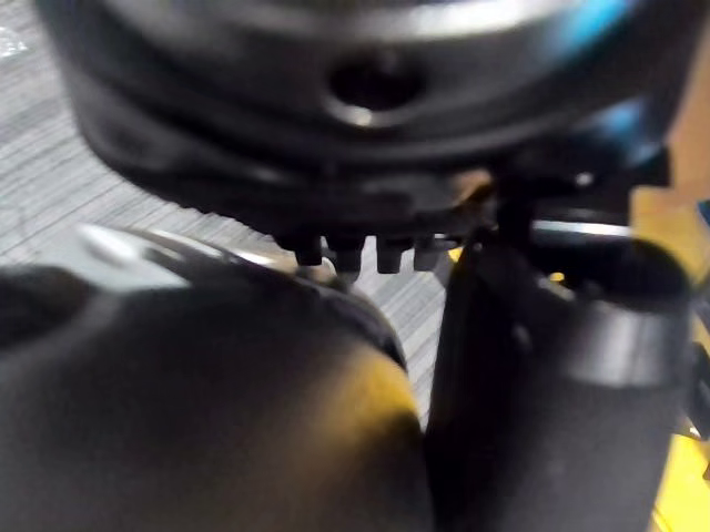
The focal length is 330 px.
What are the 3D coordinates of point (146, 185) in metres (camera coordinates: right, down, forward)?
(-0.042, -0.019, 0.063)

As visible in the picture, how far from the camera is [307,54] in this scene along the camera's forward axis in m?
0.040

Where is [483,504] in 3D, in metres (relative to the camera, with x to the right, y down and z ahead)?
(0.017, 0.033, 0.050)

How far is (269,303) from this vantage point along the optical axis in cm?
8.2

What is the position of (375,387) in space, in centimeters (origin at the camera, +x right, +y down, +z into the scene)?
(0.1, 2.1, 6.8)

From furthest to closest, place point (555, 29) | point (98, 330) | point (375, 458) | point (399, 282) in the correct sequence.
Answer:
point (399, 282)
point (98, 330)
point (375, 458)
point (555, 29)

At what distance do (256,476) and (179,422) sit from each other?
0.021 m

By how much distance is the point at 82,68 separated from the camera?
4.3 centimetres

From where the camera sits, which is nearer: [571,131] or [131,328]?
[571,131]

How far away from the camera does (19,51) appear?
48.7 centimetres

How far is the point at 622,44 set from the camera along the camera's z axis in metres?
0.039

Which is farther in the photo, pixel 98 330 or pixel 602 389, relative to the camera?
pixel 98 330

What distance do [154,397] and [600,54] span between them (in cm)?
10.0

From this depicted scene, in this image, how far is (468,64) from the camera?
0.131ft

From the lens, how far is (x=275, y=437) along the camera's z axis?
0.237ft

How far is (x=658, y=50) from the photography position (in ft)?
0.131

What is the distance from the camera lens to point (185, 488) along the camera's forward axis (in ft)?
0.204

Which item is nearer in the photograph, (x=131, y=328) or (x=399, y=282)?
(x=131, y=328)

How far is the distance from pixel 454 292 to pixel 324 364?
0.095ft

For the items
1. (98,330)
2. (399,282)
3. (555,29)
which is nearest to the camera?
(555,29)

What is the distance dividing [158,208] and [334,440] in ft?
2.020

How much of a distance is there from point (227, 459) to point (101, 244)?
0.067 meters
